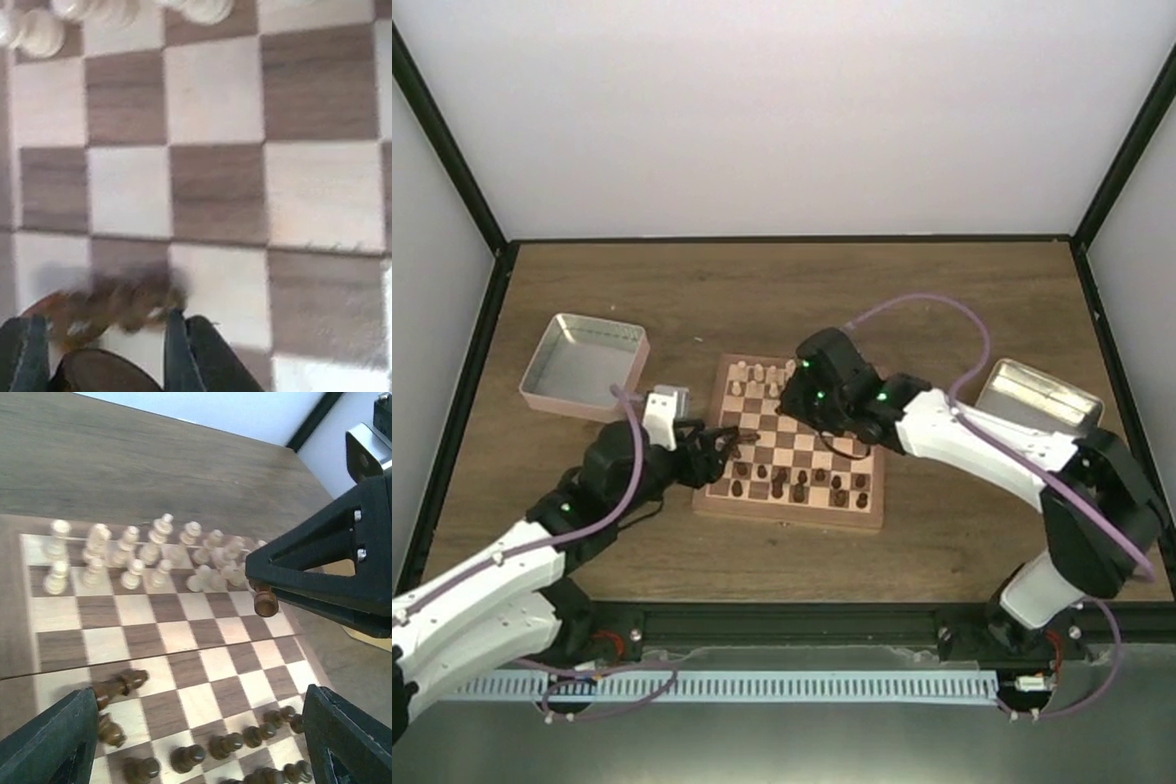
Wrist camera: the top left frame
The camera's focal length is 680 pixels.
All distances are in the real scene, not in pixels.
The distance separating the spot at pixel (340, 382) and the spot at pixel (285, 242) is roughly 3.8 centimeters.
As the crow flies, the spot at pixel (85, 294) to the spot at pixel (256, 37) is 9.6 centimeters.
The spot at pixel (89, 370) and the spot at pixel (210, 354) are 2.2 centimeters apart.
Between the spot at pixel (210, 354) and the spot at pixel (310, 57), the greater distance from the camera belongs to the spot at pixel (310, 57).
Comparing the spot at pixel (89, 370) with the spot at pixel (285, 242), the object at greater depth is the spot at pixel (285, 242).
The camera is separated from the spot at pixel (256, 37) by 18.7 centimeters.
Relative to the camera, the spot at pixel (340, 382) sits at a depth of 18.9 centimeters.
